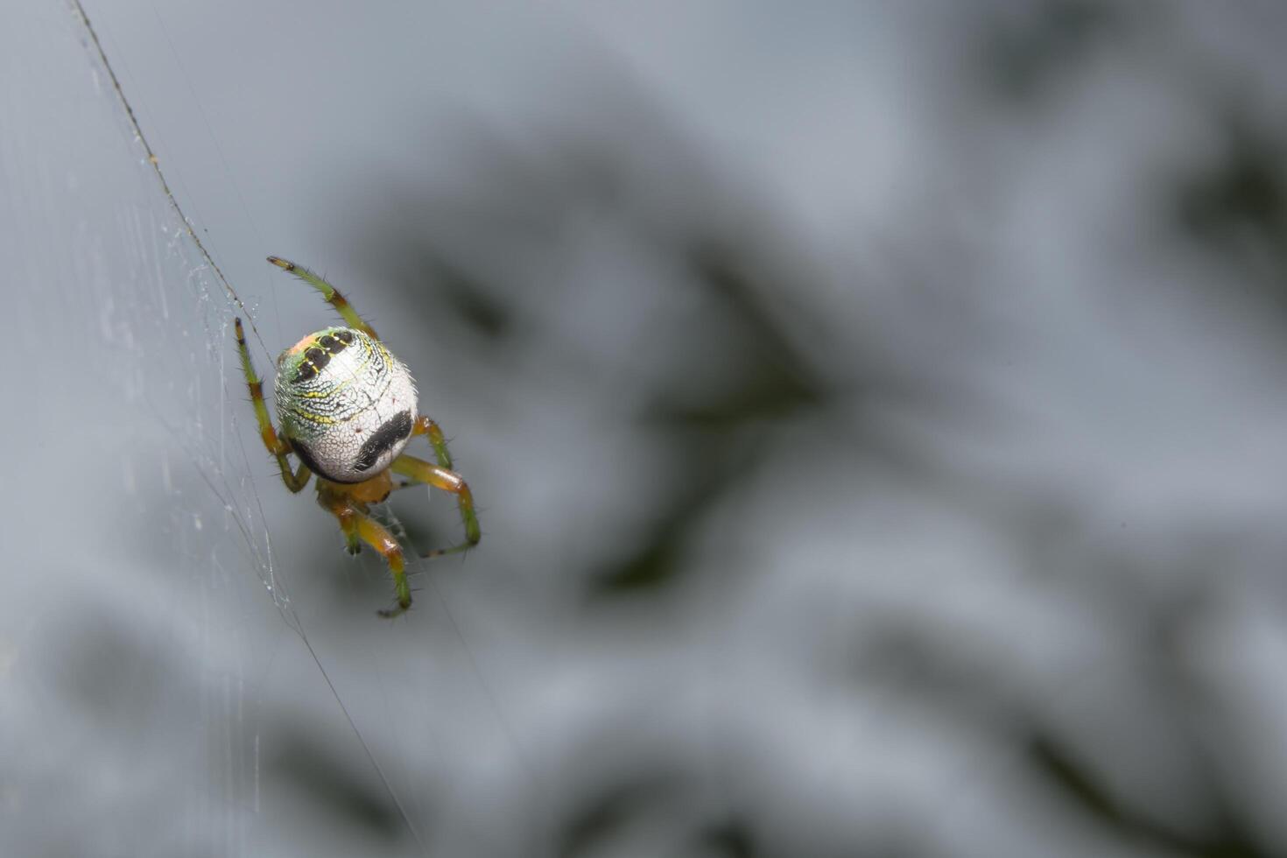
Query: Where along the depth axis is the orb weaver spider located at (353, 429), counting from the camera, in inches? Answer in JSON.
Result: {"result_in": 2.6}
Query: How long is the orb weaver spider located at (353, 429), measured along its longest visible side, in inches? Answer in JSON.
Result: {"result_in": 0.6}
